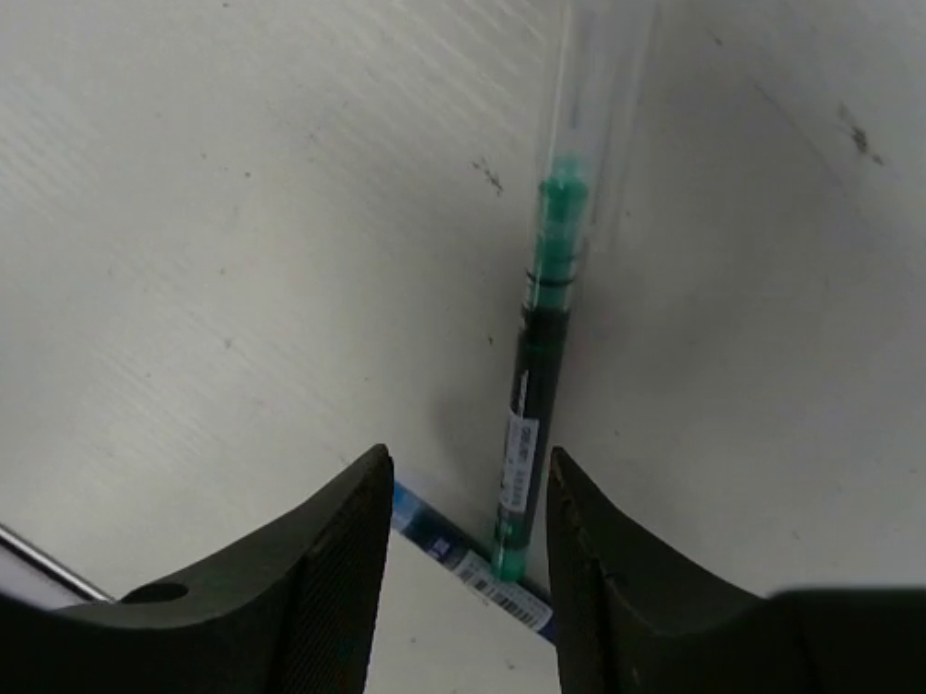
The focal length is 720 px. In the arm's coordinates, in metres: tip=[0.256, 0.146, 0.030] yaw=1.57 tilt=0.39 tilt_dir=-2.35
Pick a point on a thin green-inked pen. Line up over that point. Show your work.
Thin green-inked pen: pixel (610, 24)
Going straight down, the gripper lands at: (496, 400)
Offset right in the image ≈ 0.019 m
Offset up in the image ≈ 0.080 m
Image right, in the arm's axes = (cos(yaw), sin(yaw)) = (cos(1.57), sin(1.57)) = (0.001, 1.000)
Image up, in the arm's axes = (-sin(yaw), cos(yaw)) = (-1.000, 0.001)
Move = offset right × image right + offset up × image up = 0.019 × (0.001, 1.000) + 0.080 × (-1.000, 0.001) = (-0.080, 0.019) m
New position = tip + move = (0.256, 0.146) + (-0.080, 0.019) = (0.176, 0.165) m
Length of the move = √((-0.080)² + 0.019²) = 0.082 m
Lined up to begin with (within 0.02 m)? 0.082 ≥ 0.02, so no
